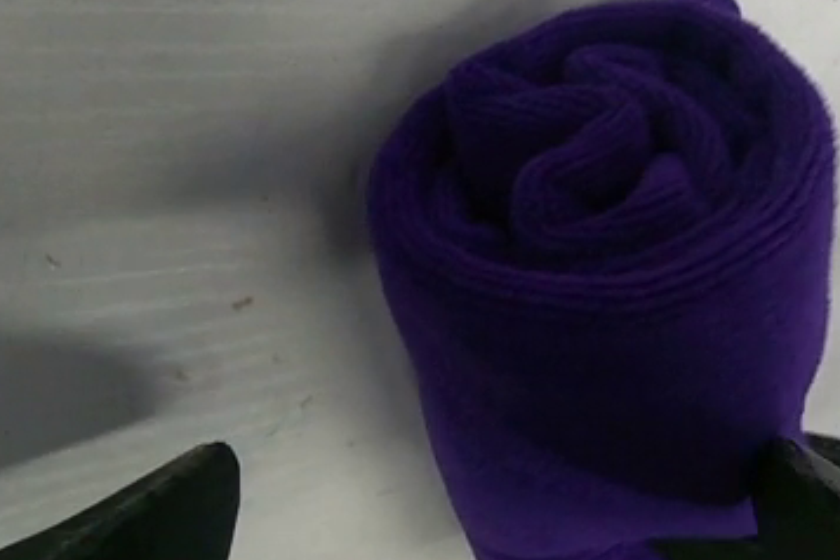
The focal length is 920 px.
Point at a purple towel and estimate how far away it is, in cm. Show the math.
Location: (603, 208)
Edges: (422, 403), (826, 302)
Size in the image = √((826 - 422)² + (403 - 302)²) = 416 px
True size ≈ 6.5 cm
Distance from the camera = focal length × true size / size in the image = 920 × 6.5 / 416 = 14.4 cm
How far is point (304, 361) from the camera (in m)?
0.173
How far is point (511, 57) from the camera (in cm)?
14.9
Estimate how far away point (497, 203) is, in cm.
14.2
